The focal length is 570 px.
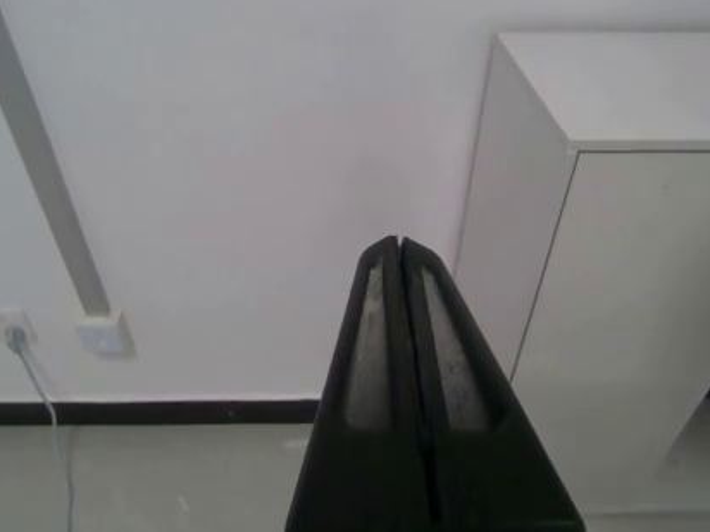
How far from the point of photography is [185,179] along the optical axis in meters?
0.73

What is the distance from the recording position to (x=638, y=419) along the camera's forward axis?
66.2 centimetres

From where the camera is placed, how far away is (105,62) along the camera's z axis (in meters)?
0.64

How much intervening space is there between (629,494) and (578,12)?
0.65m

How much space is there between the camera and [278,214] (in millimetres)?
773

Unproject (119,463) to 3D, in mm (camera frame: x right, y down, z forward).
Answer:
(-421, 355, 1000)

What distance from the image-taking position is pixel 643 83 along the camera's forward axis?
19.26 inches

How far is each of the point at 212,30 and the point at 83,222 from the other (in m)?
0.33

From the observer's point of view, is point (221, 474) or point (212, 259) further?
point (221, 474)

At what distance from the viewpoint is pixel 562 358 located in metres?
0.57

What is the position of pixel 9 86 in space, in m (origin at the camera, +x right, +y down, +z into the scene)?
(-0.387, -0.201, 0.635)

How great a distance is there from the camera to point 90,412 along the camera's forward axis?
3.352 feet

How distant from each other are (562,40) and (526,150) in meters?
0.15

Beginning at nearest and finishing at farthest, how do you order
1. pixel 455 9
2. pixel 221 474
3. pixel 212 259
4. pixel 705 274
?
1. pixel 705 274
2. pixel 455 9
3. pixel 212 259
4. pixel 221 474

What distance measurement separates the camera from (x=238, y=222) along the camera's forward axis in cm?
77.8

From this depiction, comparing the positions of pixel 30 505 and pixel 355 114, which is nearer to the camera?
pixel 355 114

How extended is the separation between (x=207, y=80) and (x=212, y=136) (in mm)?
70

